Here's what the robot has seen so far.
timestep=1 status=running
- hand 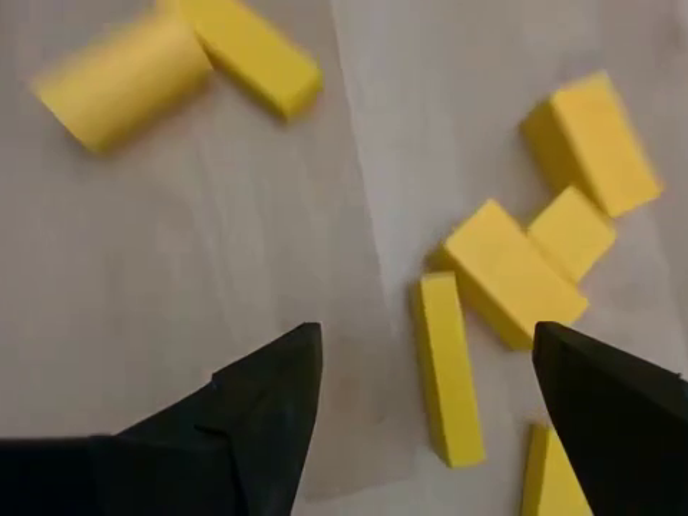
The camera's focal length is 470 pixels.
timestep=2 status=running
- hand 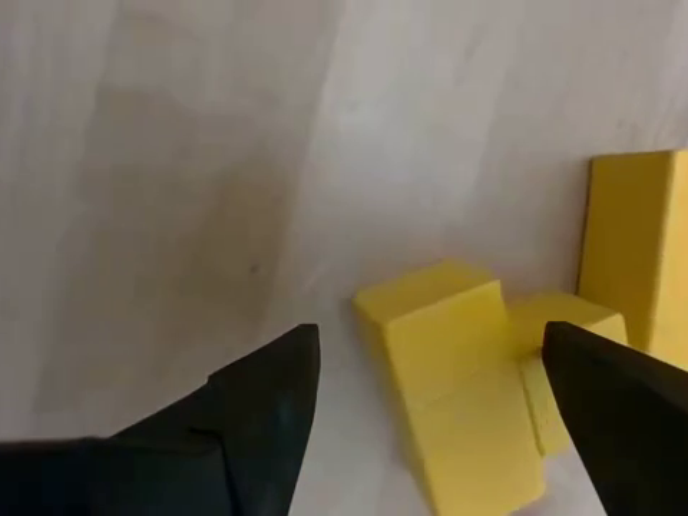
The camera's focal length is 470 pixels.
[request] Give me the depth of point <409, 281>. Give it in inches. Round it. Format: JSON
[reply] {"result_in": 5}
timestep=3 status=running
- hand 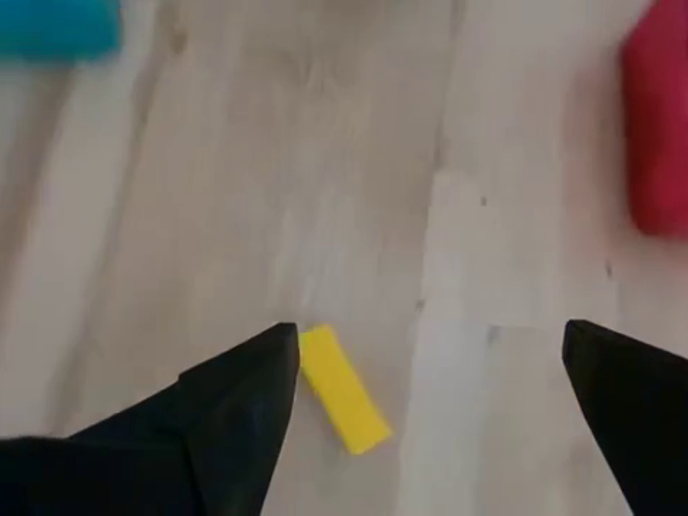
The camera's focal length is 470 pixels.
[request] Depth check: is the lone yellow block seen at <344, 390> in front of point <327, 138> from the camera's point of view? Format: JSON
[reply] {"result": true}
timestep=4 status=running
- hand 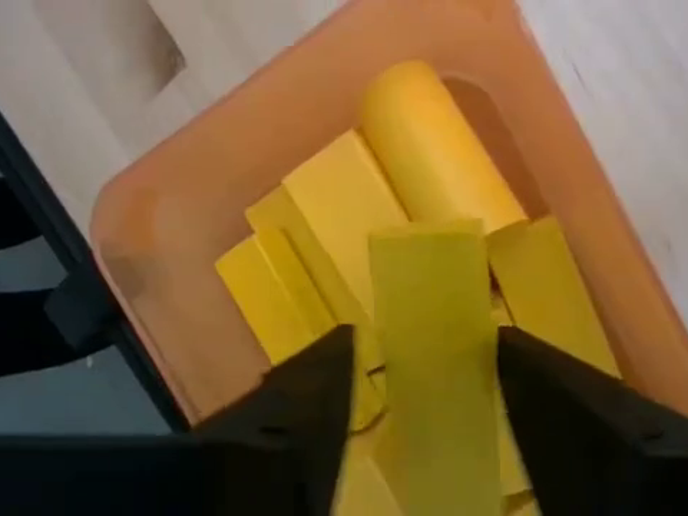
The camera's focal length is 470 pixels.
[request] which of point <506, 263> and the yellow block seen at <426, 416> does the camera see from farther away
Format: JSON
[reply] {"result": "point <506, 263>"}
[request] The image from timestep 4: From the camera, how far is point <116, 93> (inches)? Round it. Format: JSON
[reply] {"result_in": 8}
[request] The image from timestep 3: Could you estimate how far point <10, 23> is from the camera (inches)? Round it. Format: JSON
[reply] {"result_in": 11}
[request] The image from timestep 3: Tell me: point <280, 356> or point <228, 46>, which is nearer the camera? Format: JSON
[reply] {"result": "point <280, 356>"}
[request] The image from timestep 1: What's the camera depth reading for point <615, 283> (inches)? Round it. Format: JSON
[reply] {"result_in": 8}
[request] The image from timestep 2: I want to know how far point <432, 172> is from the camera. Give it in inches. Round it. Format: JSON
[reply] {"result_in": 5}
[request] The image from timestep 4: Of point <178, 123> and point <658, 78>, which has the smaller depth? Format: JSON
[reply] {"result": "point <658, 78>"}
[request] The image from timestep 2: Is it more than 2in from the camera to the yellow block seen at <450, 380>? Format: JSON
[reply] {"result": true}
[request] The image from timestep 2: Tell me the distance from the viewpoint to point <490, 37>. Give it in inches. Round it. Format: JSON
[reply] {"result_in": 5}
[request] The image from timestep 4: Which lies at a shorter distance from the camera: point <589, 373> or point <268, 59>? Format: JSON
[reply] {"result": "point <589, 373>"}
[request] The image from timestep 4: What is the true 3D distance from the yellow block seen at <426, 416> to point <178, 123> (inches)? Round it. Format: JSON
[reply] {"result_in": 6}
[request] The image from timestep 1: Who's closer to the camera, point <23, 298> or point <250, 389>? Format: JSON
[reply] {"result": "point <250, 389>"}
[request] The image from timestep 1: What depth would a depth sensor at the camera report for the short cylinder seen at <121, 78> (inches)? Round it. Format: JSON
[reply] {"result_in": 7}
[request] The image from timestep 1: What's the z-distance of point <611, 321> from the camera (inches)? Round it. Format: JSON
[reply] {"result_in": 8}
